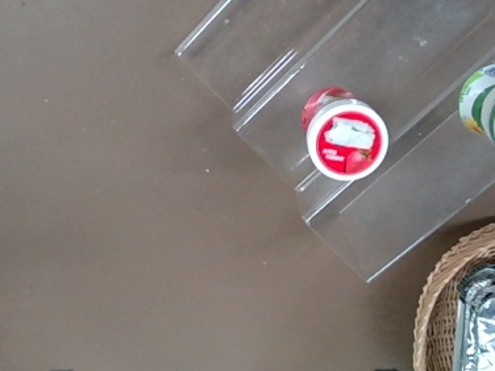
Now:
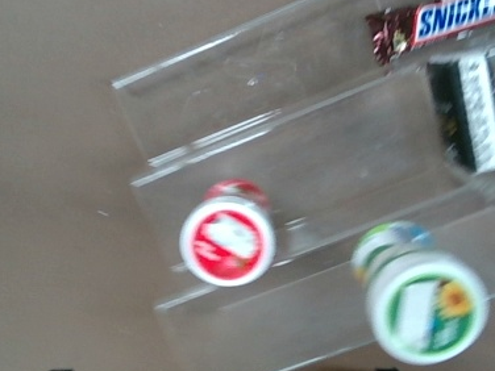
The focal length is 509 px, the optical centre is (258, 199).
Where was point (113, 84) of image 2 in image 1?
[176, 52]
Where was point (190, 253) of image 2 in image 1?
[320, 162]
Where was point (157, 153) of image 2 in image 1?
[236, 98]
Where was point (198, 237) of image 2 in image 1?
[323, 146]
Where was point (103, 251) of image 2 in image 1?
[223, 202]
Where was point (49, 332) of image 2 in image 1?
[205, 285]
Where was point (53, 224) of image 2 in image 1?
[172, 195]
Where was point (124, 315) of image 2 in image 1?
[261, 247]
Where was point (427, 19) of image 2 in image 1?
out of view
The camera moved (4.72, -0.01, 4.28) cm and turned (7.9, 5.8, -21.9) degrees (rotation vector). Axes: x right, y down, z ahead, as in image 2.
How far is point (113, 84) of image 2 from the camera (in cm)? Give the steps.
In image 1: (176, 52)
Lens distortion: small
With the camera's turn undone = (176, 52) rotated by (-7.9, -5.8, 21.9) degrees = (174, 93)
Disparity in x = 174 - 113 = 61 px
Pixels from centre = 174 - 258 = -84 px
Depth = (focal length · move right - pixels from centre · move ahead) / disparity = (509 · 4.72 - (-84) · 4.28) / 61 = (2402.48 - (-359.52)) / 61 = 2762 / 61 = 45.3 cm
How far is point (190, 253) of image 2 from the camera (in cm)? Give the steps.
In image 1: (320, 162)
Lens distortion: small
With the camera's turn undone = (320, 162) rotated by (-7.9, -5.8, 21.9) degrees = (265, 247)
Disparity in x = 265 - 190 = 75 px
Pixels from centre = 265 - 258 = 7 px
Depth = (focal length · move right - pixels from centre · move ahead) / disparity = (509 · 4.72 - 7 · 4.28) / 75 = (2402.48 - 29.96) / 75 = 2372.52 / 75 = 31.6 cm
